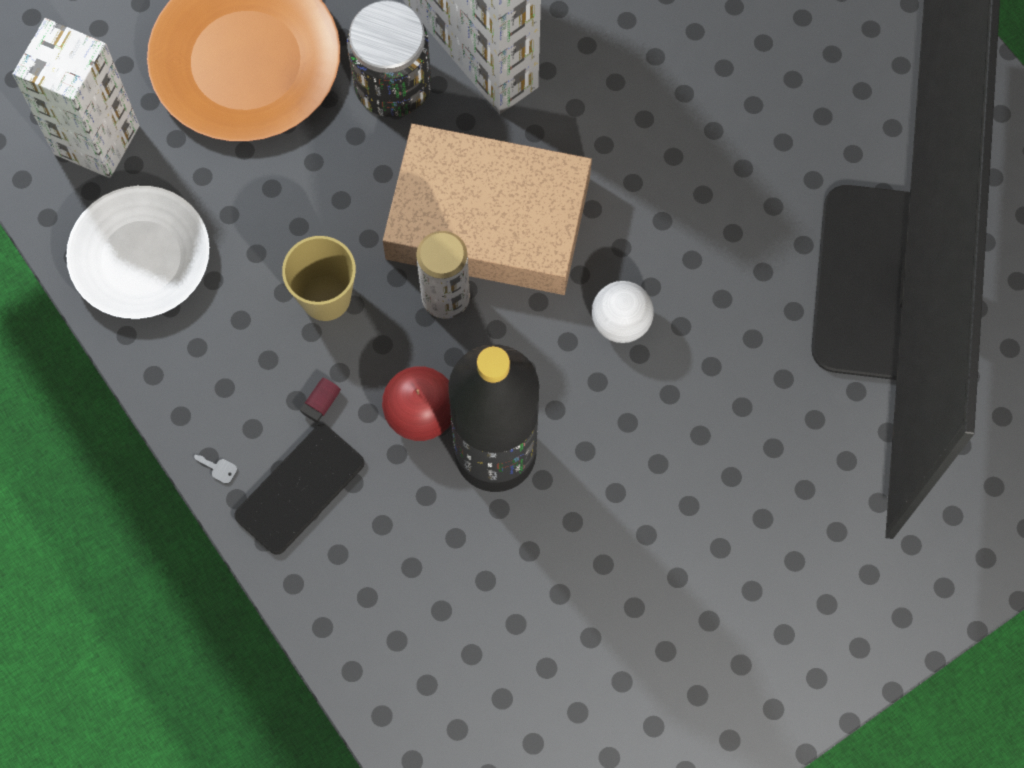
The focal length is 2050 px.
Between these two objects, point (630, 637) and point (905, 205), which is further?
point (905, 205)

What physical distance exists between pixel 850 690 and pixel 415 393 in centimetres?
54.7

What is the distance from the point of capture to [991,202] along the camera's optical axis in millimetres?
2286

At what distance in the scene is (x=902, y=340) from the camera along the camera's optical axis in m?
2.118

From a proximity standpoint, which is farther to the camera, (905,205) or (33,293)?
(33,293)

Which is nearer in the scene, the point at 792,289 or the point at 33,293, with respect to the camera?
the point at 792,289

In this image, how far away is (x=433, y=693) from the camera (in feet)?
6.954

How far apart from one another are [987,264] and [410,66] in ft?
2.206

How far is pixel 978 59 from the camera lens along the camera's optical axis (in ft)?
6.112

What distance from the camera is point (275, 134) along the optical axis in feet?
7.504

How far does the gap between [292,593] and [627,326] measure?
17.86 inches

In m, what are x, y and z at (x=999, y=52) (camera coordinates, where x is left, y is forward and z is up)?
(-0.558, 2.342, 0.380)

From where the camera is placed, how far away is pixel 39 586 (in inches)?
110.37

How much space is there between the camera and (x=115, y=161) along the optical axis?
7.503ft

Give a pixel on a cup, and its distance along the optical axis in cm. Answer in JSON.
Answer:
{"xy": [320, 276], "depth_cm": 225.5}

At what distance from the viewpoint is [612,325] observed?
218.4 cm

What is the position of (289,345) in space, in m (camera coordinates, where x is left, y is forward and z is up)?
(0.243, 2.235, 0.042)

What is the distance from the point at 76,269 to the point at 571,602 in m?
0.652
